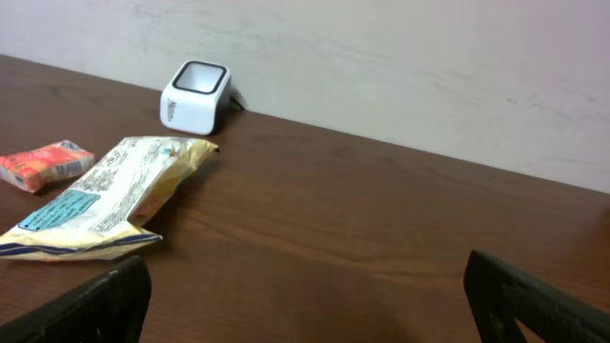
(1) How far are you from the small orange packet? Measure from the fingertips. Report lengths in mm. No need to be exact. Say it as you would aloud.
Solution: three hundred fifty-four millimetres
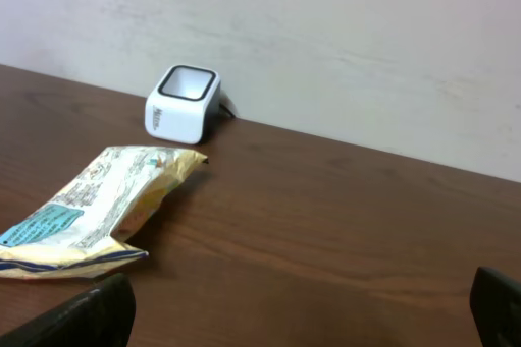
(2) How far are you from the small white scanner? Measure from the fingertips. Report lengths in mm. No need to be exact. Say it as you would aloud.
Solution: four hundred forty-seven millimetres
